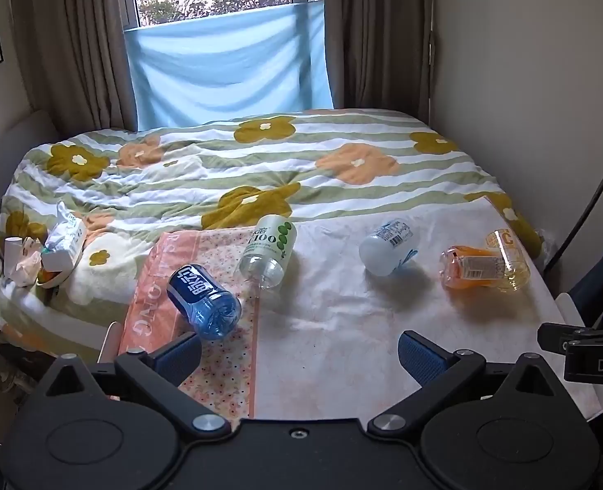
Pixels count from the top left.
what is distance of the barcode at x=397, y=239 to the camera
Approximately 37.8 cm.

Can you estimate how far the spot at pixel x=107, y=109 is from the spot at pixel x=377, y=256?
Approximately 171.4 cm.

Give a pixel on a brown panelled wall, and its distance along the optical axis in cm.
Not in this picture.

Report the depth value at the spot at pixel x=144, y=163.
Approximately 115.5 cm.

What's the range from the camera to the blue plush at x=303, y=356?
No blue plush in view.

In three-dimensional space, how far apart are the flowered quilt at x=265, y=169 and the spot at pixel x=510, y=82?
Approximately 93.8 cm.

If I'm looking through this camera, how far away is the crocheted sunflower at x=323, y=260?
Not found.

